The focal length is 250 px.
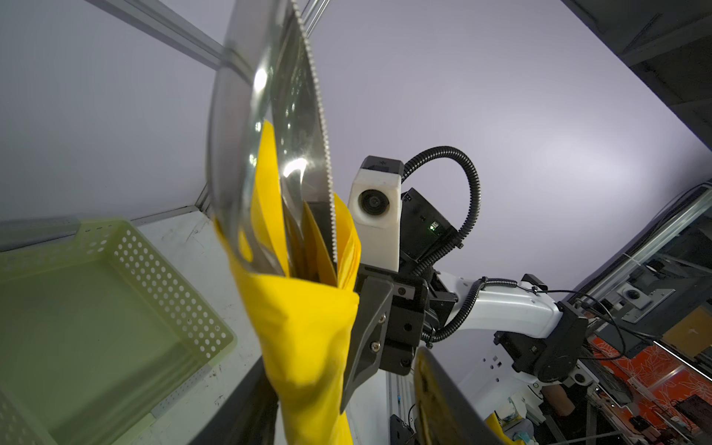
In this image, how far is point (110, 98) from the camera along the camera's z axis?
36.9cm

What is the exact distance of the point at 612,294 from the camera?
26.49 inches

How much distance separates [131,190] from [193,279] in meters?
0.211

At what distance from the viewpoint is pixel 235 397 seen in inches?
2.72

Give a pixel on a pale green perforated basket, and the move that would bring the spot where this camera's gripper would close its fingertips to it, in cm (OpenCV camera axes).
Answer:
(115, 246), offset (-41.9, -0.4, 35.5)

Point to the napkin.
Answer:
[304,327]

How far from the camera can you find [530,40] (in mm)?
590

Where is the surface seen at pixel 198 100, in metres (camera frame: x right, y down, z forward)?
(-0.309, -0.227, 0.513)

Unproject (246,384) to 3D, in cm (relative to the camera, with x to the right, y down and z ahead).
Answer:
(-3.0, 4.6, 7.4)

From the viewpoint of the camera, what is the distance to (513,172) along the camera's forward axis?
660 millimetres

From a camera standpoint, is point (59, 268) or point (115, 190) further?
point (115, 190)

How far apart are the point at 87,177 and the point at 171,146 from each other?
150 mm

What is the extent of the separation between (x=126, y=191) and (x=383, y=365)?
1.932 feet

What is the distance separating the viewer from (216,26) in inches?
17.42

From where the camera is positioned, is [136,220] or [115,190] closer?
[115,190]

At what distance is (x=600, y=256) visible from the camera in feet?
2.223

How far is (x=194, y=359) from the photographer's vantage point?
1.379 feet

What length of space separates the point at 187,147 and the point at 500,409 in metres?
1.125

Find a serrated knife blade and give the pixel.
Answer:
(308,127)

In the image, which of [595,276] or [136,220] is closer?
[136,220]
